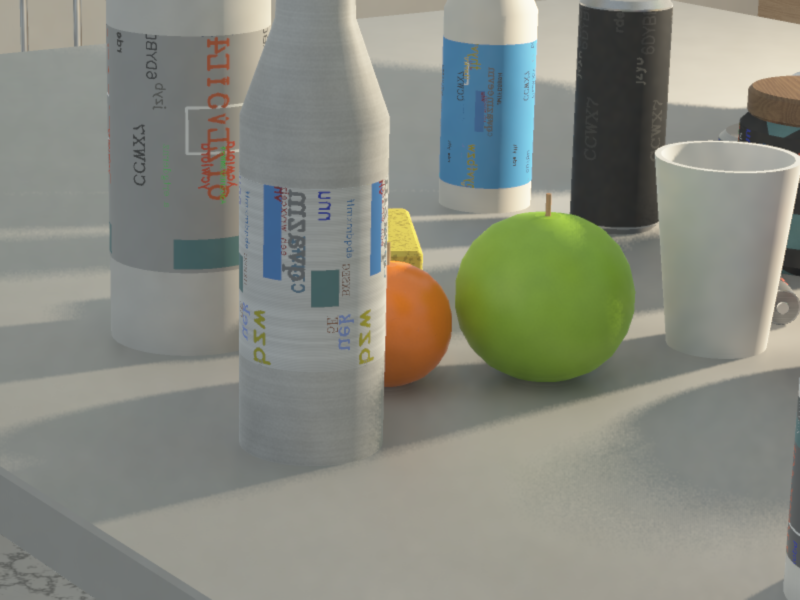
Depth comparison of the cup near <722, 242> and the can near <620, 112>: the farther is the can.
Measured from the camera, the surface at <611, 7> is 1.202 meters away.
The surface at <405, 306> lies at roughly 0.942 meters from the camera.
